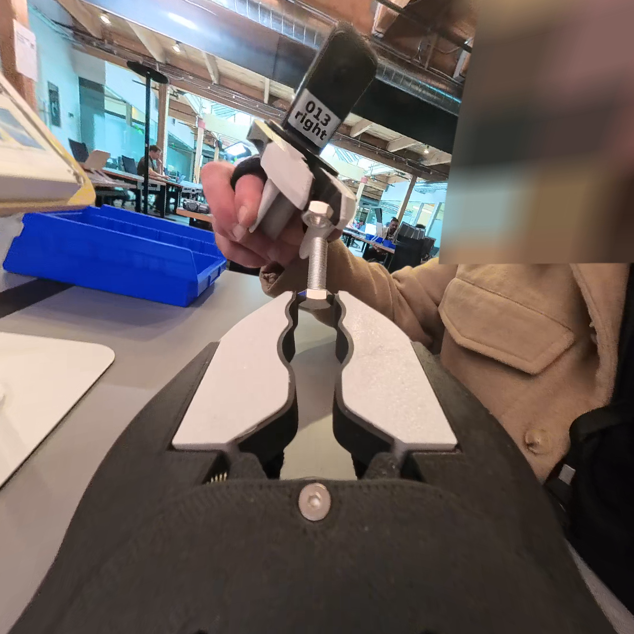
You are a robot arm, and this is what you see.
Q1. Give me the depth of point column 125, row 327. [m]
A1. approx. 0.353 m

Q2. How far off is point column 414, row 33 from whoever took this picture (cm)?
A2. approx. 315.4 cm

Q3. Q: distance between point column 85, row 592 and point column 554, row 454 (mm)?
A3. approx. 337 mm

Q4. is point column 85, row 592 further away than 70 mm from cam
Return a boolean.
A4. false

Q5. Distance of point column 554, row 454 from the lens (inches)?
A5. approx. 9.6 in

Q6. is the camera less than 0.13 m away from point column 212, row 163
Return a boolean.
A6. false

